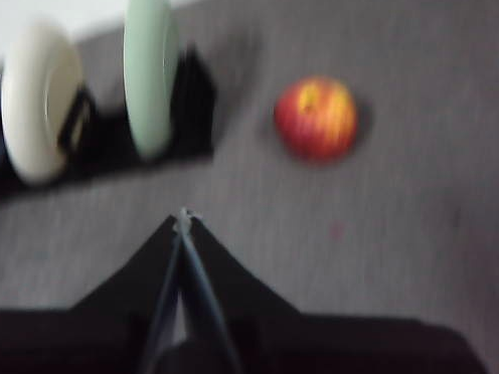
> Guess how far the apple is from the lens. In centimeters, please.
39.9
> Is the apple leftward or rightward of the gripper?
right
